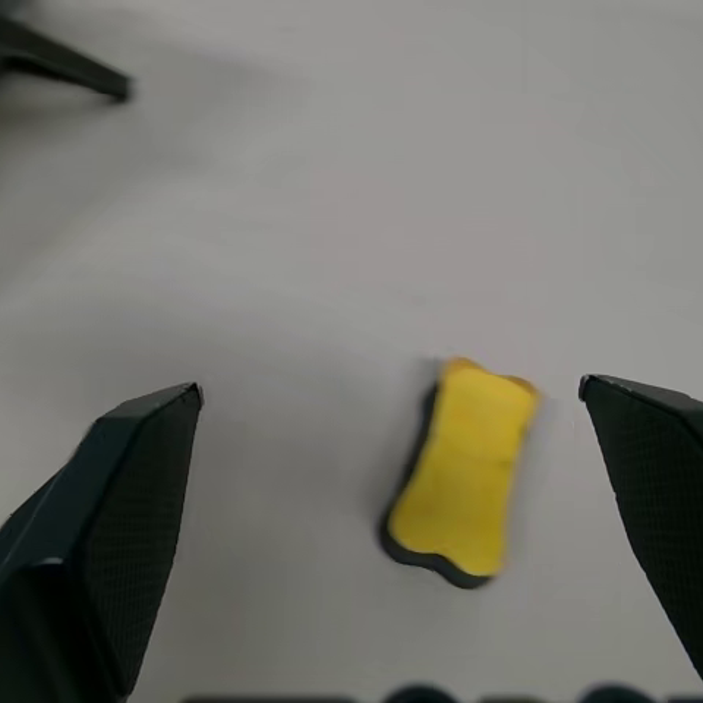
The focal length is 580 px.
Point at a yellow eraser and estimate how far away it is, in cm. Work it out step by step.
Location: (465, 469)
Edge pixels: (430, 570), (502, 375)
Size in pixels = sqrt((502 - 430)^2 + (570 - 375)^2) = 208 px
Physical size ≈ 7.1 cm
Distance from the camera = focal length * physical size / size in pixels = 580 * 7.1 / 208 = 19.8 cm
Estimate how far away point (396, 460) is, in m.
0.200
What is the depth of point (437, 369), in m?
0.221
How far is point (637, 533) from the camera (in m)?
0.086
